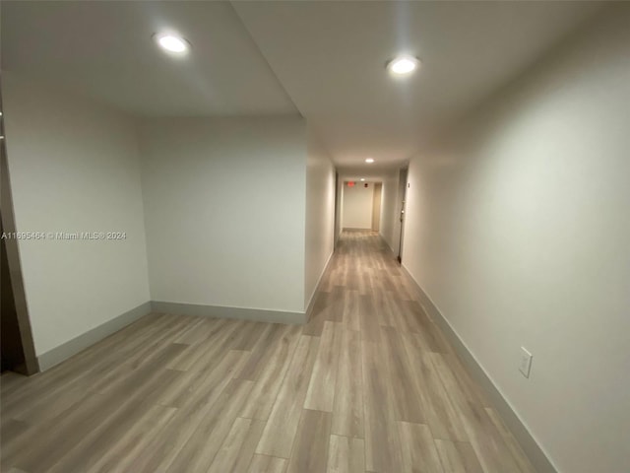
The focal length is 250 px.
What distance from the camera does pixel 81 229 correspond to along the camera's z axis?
2.28m

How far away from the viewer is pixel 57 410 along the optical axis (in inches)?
65.1

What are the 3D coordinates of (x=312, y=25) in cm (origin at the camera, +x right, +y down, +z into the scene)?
(-1, -97, 116)

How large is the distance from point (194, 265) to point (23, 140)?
66.7 inches

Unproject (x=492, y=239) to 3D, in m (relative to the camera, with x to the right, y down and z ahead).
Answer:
(1.31, 0.03, 1.85)

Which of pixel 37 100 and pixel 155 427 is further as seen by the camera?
pixel 37 100

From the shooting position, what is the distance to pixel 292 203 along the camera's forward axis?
8.77 ft

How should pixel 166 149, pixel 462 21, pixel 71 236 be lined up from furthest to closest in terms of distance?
pixel 166 149 → pixel 71 236 → pixel 462 21

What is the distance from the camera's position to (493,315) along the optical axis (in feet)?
5.94

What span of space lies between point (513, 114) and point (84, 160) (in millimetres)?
3446

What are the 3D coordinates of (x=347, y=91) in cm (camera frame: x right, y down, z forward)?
(25, -108, 187)

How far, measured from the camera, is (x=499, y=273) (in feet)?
5.76

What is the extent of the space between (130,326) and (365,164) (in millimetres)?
5086

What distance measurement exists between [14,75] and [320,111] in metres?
2.24

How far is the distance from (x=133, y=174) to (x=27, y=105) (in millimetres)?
987

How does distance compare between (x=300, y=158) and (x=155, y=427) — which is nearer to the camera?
(x=155, y=427)

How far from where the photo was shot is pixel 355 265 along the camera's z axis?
17.8ft

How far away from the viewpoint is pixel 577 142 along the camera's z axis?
46.0 inches

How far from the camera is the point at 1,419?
1.57 meters

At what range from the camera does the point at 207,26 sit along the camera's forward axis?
1.26 metres

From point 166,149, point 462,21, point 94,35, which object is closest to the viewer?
point 462,21

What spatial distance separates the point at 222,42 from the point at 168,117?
1.74 metres

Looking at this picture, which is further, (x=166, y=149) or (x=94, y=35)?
(x=166, y=149)
